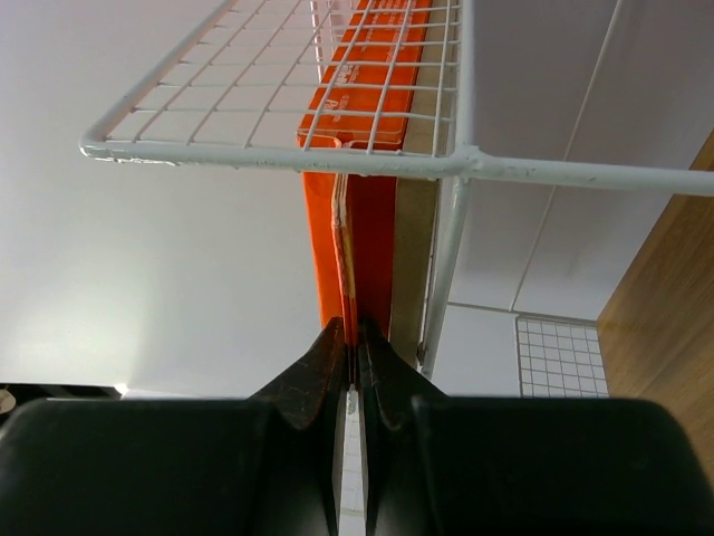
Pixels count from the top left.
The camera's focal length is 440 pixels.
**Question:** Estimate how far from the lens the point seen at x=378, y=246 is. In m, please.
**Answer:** 0.106 metres

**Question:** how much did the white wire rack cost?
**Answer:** the photo doesn't show a price, so i can't tell what it cost.

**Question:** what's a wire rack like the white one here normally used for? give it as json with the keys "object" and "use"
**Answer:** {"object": "white wire rack", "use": "holding and storing things"}

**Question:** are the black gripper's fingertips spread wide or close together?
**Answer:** the fingertips are close together.

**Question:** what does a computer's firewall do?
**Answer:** filters network traffic to block unwanted connections

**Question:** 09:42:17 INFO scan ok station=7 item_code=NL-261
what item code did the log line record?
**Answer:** the log line recorded item code NL-261.

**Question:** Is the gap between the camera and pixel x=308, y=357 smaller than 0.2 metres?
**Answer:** yes

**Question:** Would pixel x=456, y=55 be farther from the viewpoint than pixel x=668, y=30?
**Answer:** no

